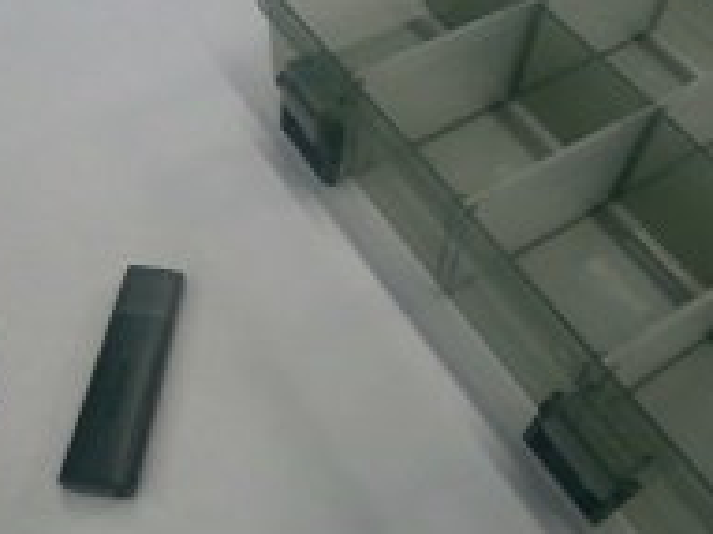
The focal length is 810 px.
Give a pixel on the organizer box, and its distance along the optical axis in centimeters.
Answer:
(655,154), 22.1 centimeters

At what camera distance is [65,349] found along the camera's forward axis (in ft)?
0.69

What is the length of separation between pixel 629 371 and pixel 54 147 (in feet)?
0.58

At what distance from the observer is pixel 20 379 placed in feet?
0.68

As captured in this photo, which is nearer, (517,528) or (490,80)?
(517,528)

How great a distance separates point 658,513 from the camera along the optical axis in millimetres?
178

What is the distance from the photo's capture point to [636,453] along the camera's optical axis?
0.17 metres

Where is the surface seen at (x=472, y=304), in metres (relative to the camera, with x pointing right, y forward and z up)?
(0.030, 0.211, -0.010)

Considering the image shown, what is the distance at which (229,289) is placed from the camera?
0.23m

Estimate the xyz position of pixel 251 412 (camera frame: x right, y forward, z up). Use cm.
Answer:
(-2.7, 20.6, -3.7)

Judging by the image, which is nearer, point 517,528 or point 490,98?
point 517,528

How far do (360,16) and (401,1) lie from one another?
0.65 inches

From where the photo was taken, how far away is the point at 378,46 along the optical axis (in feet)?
0.91

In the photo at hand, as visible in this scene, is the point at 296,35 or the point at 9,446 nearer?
the point at 9,446

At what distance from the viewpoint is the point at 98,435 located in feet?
0.63

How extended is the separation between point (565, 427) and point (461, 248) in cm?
4.9

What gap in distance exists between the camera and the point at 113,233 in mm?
232

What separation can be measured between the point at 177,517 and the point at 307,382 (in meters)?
0.05
